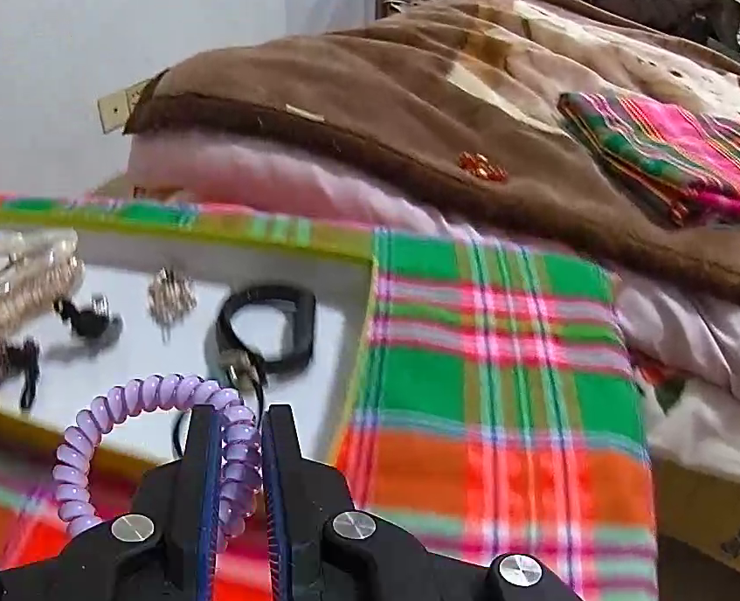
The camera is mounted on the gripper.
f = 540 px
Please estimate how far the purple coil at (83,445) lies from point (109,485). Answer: From the purple coil at (83,445) to point (109,485) it is 4.6 inches.
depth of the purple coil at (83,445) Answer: Relative to the camera, the purple coil at (83,445) sits at a depth of 4.6 inches.
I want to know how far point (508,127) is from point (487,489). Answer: distance from point (508,127) to point (487,489) is roughly 18.8 inches
